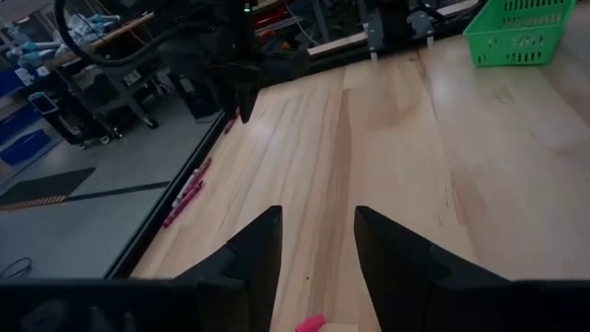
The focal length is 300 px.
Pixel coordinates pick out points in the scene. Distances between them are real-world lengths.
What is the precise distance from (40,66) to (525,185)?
4339 mm

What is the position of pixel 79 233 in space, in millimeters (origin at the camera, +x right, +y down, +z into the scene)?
(-1638, 491, 2229)

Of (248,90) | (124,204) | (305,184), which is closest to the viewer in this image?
(248,90)

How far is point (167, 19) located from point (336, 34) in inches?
120.53

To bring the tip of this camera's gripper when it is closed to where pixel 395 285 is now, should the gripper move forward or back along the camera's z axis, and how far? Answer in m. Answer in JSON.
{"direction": "back", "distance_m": 0.035}

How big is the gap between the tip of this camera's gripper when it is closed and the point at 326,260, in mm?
196

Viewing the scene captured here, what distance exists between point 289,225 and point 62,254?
2.477 m

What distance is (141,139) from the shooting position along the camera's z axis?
10.976ft

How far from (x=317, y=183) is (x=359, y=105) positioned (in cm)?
18.1

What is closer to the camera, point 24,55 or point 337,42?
point 337,42

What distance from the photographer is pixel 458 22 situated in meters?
0.554

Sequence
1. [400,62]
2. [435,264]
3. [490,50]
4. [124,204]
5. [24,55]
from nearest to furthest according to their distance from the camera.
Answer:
[435,264], [490,50], [400,62], [124,204], [24,55]

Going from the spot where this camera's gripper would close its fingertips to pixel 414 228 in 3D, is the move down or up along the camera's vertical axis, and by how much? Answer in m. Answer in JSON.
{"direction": "down", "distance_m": 0.038}

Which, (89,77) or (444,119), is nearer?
(444,119)

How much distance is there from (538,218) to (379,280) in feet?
0.798

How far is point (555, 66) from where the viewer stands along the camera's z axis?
39.0 centimetres

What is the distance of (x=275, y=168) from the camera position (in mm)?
443

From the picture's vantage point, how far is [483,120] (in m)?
0.361

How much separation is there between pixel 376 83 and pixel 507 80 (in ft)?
0.643

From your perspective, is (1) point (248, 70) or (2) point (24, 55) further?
(2) point (24, 55)

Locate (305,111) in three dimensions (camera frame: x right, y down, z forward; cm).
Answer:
(1.6, -10.5, 54.7)

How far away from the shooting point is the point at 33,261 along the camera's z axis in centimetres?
216.4

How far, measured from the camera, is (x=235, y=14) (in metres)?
0.296

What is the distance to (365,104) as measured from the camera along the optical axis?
1.601 feet

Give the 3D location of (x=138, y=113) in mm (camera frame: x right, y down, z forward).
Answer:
(-1856, -643, 3482)

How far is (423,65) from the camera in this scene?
1.705 ft

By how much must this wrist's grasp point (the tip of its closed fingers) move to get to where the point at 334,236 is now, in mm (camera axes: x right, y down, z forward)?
(28, 51, 200)
